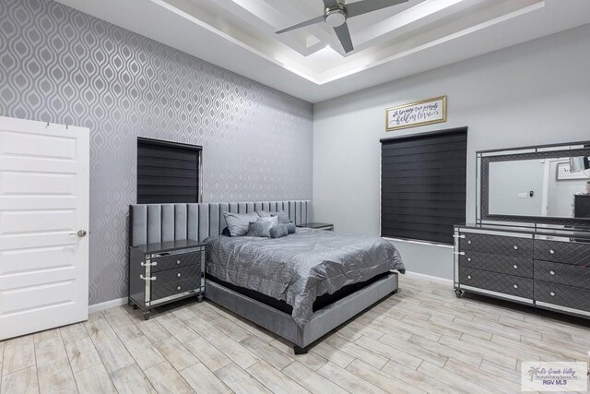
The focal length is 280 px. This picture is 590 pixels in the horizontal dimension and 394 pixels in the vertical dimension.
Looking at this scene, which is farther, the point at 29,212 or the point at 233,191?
the point at 233,191

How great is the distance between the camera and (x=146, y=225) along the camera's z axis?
135 inches

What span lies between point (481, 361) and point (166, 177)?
407 cm

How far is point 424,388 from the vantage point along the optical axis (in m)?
2.00

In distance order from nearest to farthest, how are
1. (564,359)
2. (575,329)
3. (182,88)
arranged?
(564,359)
(575,329)
(182,88)

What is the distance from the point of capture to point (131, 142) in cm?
348

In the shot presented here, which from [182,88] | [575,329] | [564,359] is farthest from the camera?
[182,88]

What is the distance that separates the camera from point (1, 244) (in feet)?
8.39

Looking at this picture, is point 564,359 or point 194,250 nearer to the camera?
point 564,359

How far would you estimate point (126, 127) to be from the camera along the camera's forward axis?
344cm

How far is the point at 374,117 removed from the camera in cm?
512

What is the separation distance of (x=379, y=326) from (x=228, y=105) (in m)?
3.79

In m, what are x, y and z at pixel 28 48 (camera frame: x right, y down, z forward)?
(-2.67, -1.49, 2.80)

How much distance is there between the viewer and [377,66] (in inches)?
171

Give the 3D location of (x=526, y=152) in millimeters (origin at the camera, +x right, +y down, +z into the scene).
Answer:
(3008, -574, 3621)

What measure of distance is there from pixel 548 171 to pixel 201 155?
15.2 ft

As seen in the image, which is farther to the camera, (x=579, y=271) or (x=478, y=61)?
(x=478, y=61)

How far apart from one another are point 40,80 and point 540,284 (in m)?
5.79

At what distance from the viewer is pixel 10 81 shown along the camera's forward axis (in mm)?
2721

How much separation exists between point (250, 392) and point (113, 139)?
309 cm

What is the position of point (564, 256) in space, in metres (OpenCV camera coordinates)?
(2.87, 0.63, 2.97)

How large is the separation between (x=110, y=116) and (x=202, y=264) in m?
2.08

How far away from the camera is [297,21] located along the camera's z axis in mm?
3477
